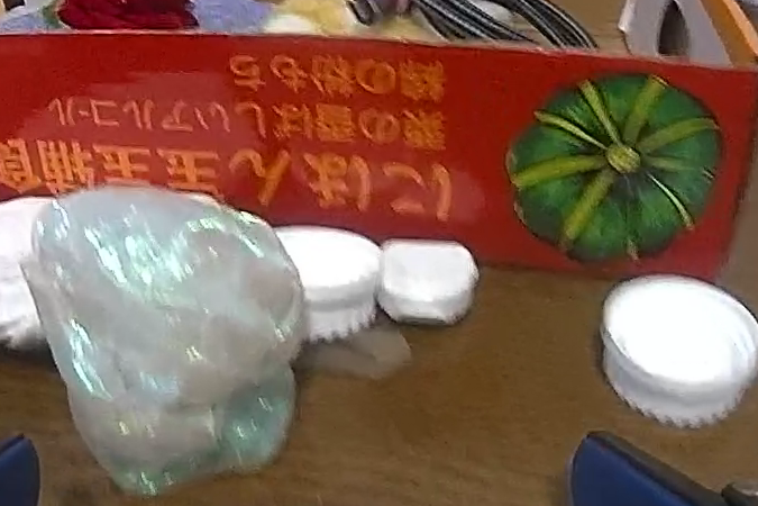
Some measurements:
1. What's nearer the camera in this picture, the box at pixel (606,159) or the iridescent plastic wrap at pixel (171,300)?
The iridescent plastic wrap is closer to the camera.
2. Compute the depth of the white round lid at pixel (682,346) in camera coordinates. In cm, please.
19 cm from the camera.
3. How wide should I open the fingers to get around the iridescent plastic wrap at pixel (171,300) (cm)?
About 5 cm.
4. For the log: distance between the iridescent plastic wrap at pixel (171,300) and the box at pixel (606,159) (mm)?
Just about 126 mm.
